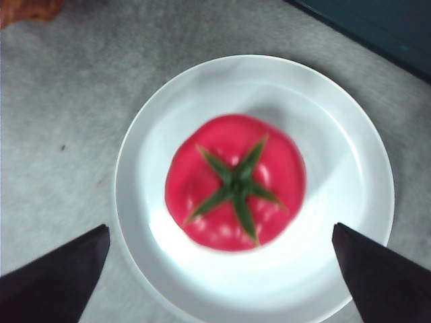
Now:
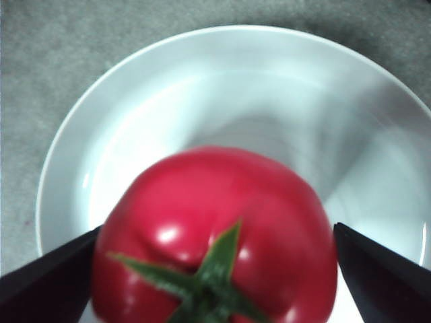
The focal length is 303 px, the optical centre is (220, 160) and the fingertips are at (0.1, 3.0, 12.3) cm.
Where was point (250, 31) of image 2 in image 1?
[259, 58]
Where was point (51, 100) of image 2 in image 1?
[127, 99]
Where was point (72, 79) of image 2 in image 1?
[143, 86]
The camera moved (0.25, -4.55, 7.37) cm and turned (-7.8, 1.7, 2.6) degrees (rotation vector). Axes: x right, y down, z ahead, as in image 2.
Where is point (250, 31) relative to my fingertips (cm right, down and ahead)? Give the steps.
Same point in image 1: (259, 58)
Lens distortion: small
Without the rotation = (259, 58) rotated by (7.8, -1.7, -2.6) degrees = (246, 8)
Shift in y = 8 - 31 = -23 px
Pixels from centre = 8 - 160 = -152 px
Depth = (focal length * move down - pixels from centre * move ahead) / shift = (303 * (-4.55) - (-152) * 7.37) / (-23) = (-1378.65 - (-1120.24)) / (-23) = -258.41 / (-23) = 11.2 cm
Right of the camera = (x - centre x) * depth / focal length = (250 - 220) * 11.2 / 303 = 1.1 cm
Down from the camera = (y - centre y) * depth / focal length = (31 - 160) * 11.2 / 303 = -4.8 cm
Offset = (right, down, depth) - fingertips = (1.1, -4.8, 11.2) - (0.1, 3.0, 12.3) = (1.0, -7.8, -1.1) cm
Would the fingertips close on that exact spot? no
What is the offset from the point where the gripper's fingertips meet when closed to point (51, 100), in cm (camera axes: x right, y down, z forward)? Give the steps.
Same point in image 1: (127, 99)
Lens distortion: small
Without the rotation = (127, 99) rotated by (7.8, -1.7, -2.6) degrees = (110, 59)
Shift in x = 110 - 51 = 59 px
Pixels from centre = 110 - 220 = -110 px
Depth = (focal length * move right - pixels from centre * move ahead) / shift = (303 * 0.25 - (-110) * 7.37) / 59 = (75.75 - (-810.7)) / 59 = 886.45 / 59 = 15.0 cm
Right of the camera = (x - centre x) * depth / focal length = (51 - 220) * 15.0 / 303 = -8.4 cm
Down from the camera = (y - centre y) * depth / focal length = (100 - 160) * 15.0 / 303 = -3.0 cm
Offset = (right, down, depth) - fingertips = (-8.4, -3.0, 15.0) - (0.1, 3.0, 12.3) = (-8.5, -6.0, 2.7) cm
Would the fingertips close on that exact spot? no
